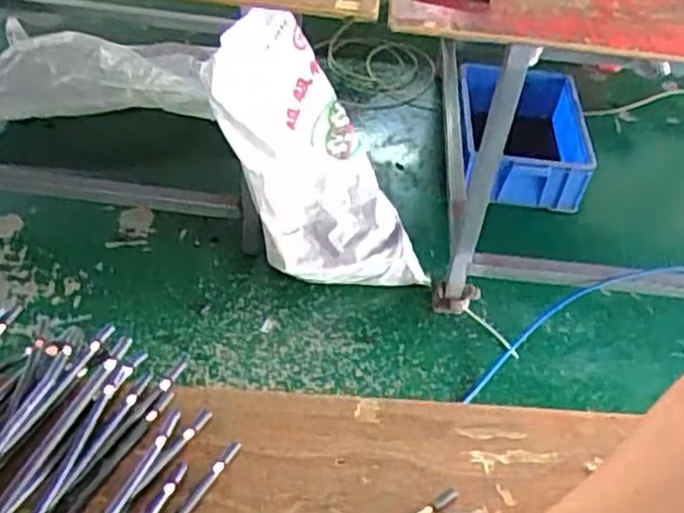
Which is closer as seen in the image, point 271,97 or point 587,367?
point 271,97

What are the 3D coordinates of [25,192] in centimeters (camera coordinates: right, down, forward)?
(-73.0, -14.7, 176.9)

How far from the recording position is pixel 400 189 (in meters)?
2.119

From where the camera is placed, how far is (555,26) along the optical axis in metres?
1.297

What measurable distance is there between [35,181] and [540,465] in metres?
1.441

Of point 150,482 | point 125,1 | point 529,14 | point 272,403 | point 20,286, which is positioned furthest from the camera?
point 125,1

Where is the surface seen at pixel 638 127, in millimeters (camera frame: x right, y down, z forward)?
(926, -403, 2385)

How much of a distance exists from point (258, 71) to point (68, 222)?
2.027 feet

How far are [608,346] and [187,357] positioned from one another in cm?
96.8

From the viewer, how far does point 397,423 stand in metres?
0.715

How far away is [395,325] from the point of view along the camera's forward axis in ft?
5.918

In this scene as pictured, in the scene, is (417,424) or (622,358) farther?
(622,358)

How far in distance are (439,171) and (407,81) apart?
400 mm

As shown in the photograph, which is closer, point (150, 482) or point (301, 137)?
point (150, 482)

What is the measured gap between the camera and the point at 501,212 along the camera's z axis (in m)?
2.071

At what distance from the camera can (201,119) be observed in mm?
2036

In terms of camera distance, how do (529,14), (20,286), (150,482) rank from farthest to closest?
(20,286) > (529,14) > (150,482)

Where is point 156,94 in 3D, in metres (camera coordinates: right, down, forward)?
(-0.475, -0.416, 1.964)

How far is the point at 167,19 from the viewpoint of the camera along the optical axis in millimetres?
2055

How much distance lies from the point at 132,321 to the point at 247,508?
3.684 feet

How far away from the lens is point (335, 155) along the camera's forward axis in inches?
67.94

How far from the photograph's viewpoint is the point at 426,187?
212.1cm

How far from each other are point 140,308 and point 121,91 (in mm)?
586
